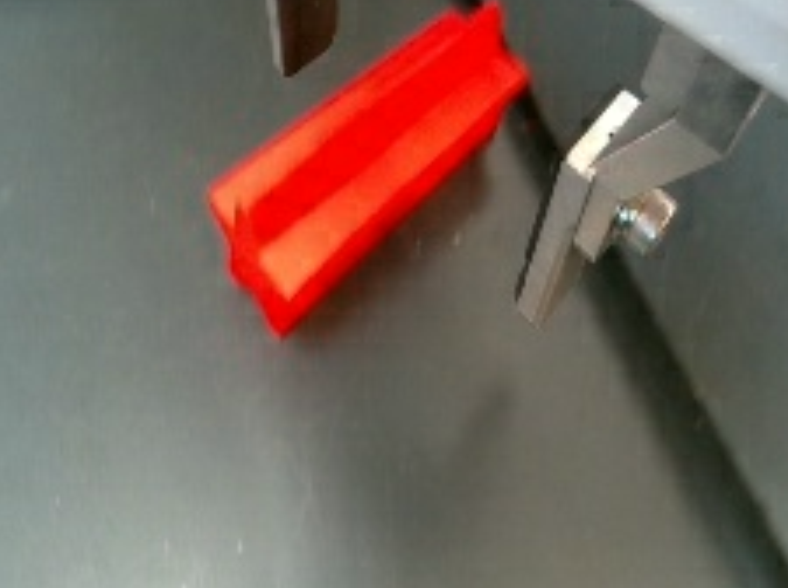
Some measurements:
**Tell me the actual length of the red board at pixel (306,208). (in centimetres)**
Probably 10.3 cm.

